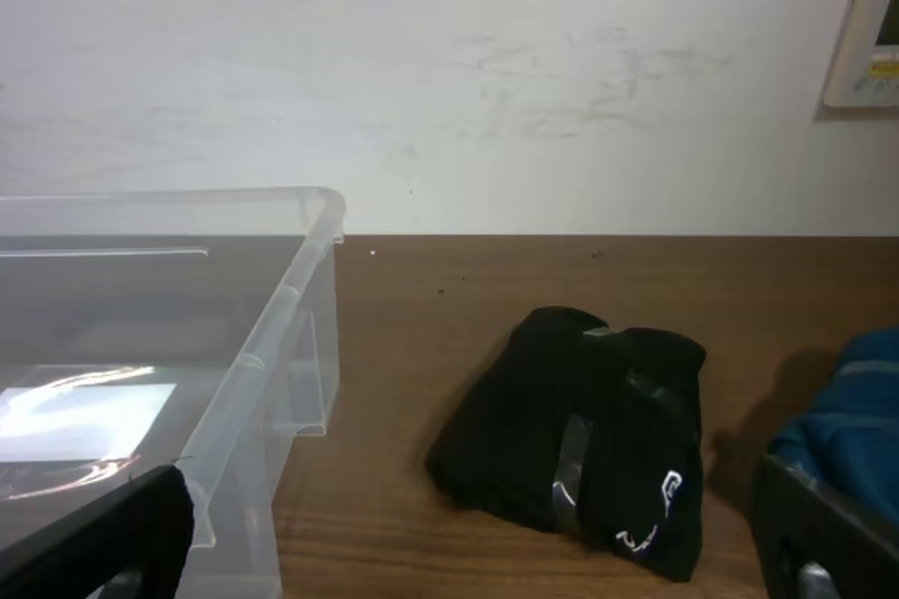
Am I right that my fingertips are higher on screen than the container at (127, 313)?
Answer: No.
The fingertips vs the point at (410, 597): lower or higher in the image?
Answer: The fingertips are higher in the image.
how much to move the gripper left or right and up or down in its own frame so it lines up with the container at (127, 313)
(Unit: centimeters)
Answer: Move 23.4cm left and 10.2cm down.
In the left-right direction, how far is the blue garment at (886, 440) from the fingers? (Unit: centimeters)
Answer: Roughly 21.5cm right for the blue garment at (886, 440).
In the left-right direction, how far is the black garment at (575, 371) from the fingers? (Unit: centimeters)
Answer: Roughly 7.4cm right for the black garment at (575, 371).
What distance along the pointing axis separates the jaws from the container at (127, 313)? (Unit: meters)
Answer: 0.277m more.
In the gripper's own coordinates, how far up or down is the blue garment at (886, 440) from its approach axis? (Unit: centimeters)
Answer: Move 10.1cm down.
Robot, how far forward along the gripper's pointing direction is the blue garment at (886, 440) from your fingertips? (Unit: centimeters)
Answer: Looks like 13.9cm.
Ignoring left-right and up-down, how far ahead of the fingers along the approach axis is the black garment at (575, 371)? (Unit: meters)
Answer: Approximately 0.197m.
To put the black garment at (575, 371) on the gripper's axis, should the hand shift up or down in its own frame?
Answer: You'd move down.
